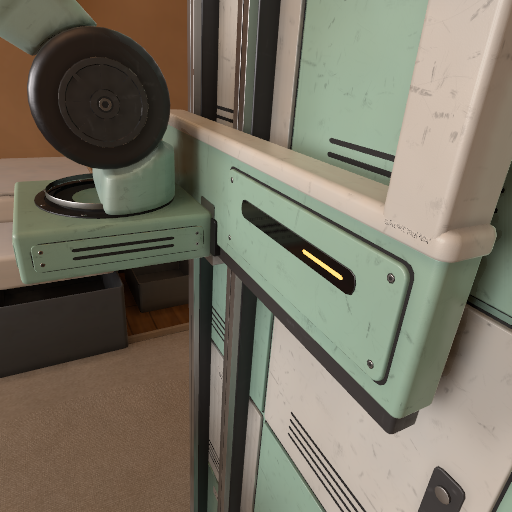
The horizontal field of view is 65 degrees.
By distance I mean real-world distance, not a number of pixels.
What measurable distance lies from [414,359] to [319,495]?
30.1 centimetres

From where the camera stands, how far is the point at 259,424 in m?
0.539

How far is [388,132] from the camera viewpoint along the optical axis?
269 millimetres

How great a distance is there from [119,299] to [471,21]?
67.42 inches

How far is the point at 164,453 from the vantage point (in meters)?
1.344

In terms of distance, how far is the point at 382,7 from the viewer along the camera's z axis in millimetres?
259

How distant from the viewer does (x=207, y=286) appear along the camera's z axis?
0.616m

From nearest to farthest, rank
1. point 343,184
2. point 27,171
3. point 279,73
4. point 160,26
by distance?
point 343,184
point 279,73
point 27,171
point 160,26

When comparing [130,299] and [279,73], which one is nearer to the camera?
[279,73]

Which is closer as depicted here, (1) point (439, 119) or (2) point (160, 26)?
(1) point (439, 119)

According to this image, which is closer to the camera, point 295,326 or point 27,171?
point 295,326

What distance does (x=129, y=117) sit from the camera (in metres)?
0.357

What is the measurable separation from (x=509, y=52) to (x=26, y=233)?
34.7cm

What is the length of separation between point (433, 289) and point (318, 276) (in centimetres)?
8.3

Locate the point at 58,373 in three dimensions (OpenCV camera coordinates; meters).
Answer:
(-0.813, 0.484, 1.645)

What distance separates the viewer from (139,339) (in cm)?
187.0

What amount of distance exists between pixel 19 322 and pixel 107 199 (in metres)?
1.441

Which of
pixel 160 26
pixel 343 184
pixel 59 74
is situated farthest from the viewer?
pixel 160 26

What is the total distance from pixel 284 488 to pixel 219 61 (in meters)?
0.531

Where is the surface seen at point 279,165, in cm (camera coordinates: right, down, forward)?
(1.6, -6.3, 27.8)

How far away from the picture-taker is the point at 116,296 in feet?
5.545

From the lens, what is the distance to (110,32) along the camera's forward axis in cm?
32.8

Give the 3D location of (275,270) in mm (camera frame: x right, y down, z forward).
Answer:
(15, 11, 304)
